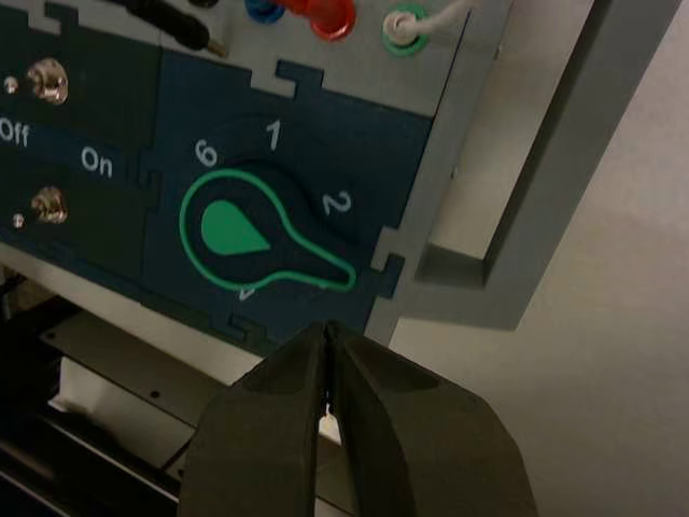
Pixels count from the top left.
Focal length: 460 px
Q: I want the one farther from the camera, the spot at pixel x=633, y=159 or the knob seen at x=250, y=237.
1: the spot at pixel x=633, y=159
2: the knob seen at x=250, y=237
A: 1: the spot at pixel x=633, y=159
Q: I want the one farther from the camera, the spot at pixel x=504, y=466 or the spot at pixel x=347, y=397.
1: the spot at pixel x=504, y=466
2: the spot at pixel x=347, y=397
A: 2: the spot at pixel x=347, y=397
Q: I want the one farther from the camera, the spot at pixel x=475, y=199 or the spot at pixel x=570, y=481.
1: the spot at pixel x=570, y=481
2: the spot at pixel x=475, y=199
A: 1: the spot at pixel x=570, y=481
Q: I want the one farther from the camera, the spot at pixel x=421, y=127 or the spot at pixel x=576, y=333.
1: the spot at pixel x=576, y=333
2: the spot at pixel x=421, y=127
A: 1: the spot at pixel x=576, y=333
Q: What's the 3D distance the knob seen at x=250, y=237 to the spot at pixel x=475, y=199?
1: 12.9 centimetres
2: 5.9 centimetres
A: 1: 12.9 centimetres
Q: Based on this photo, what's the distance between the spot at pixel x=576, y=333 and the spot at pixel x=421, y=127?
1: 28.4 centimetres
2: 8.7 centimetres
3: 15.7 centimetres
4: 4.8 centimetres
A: 3: 15.7 centimetres
